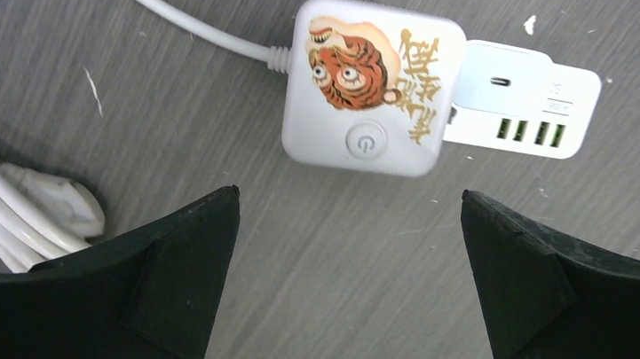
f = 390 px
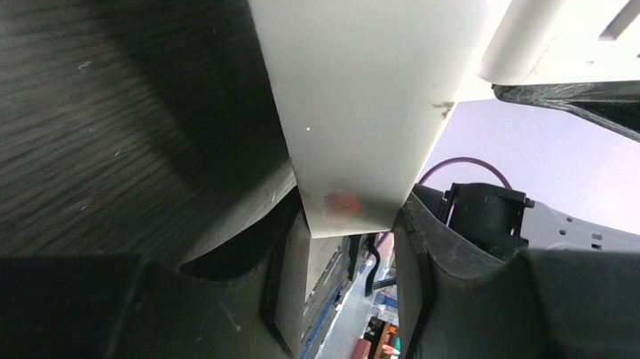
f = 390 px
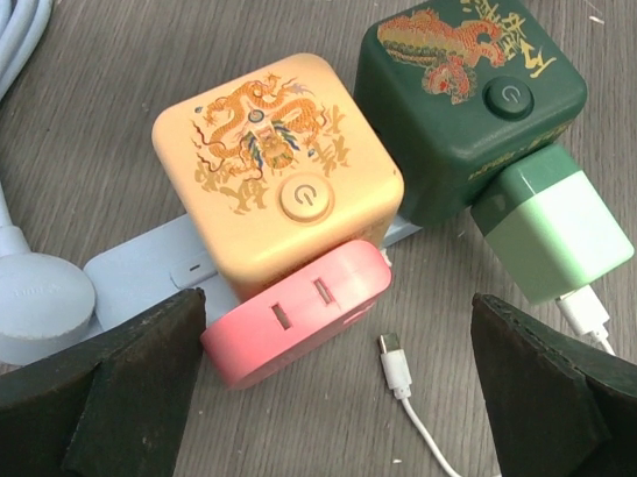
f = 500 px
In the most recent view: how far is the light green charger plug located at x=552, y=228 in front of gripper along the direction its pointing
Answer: 0.022 m
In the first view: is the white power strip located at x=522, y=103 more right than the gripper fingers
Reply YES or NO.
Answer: YES
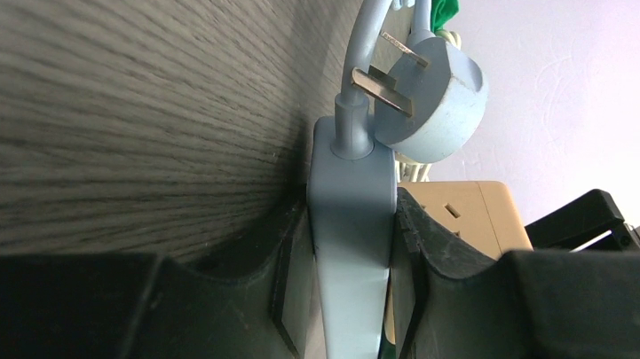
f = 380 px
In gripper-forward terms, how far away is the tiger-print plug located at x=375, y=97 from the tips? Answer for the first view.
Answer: 0.011 m
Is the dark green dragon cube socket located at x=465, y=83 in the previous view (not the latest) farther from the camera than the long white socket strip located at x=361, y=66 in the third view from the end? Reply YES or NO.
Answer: YES
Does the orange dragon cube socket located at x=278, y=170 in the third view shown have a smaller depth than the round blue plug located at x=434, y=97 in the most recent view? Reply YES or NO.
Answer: NO
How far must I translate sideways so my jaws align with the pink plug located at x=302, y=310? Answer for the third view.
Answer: Left by 0.009 m
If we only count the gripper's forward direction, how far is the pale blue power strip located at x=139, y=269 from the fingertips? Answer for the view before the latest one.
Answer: 0.027 m
